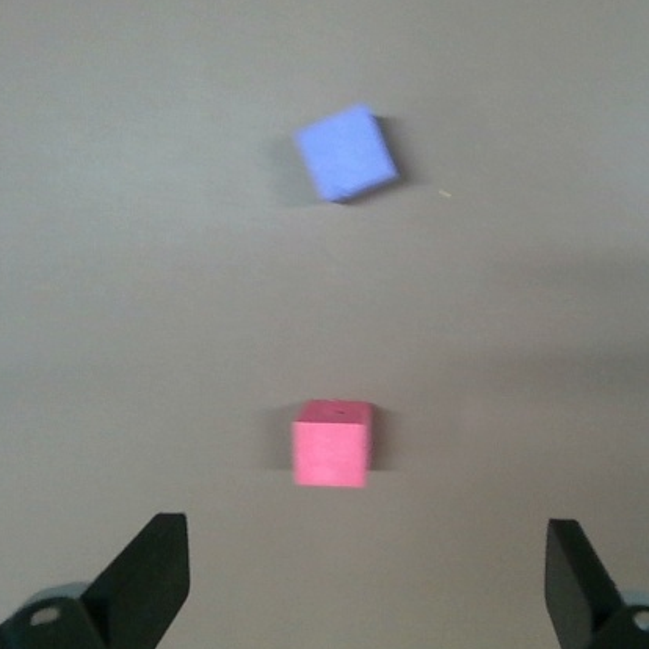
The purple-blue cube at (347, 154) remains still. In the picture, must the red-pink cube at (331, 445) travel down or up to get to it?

up

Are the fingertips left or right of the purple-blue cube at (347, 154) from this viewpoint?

right

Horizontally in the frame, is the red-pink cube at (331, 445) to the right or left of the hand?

left

